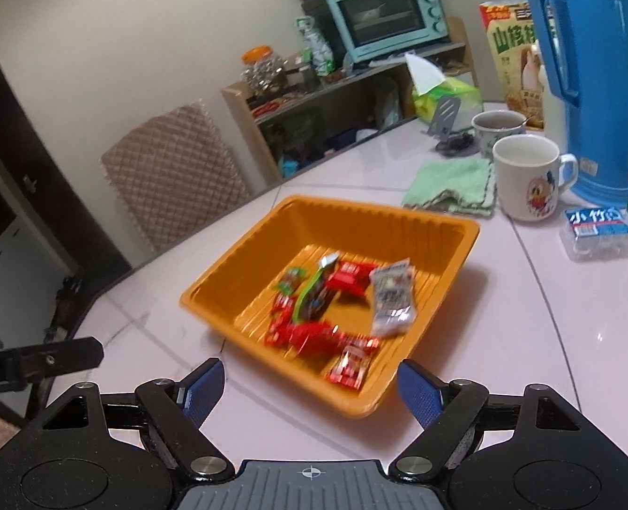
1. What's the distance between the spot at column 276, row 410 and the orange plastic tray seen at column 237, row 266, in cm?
Around 19.0 cm.
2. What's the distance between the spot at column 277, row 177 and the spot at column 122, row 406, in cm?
Around 109.4 cm.
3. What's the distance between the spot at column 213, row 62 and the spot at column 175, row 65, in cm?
Around 15.0 cm.
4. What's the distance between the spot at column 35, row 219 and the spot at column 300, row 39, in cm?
Around 275.0 cm.
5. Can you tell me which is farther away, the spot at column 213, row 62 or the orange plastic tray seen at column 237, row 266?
The spot at column 213, row 62.
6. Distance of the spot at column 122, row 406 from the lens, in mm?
Around 77 mm.
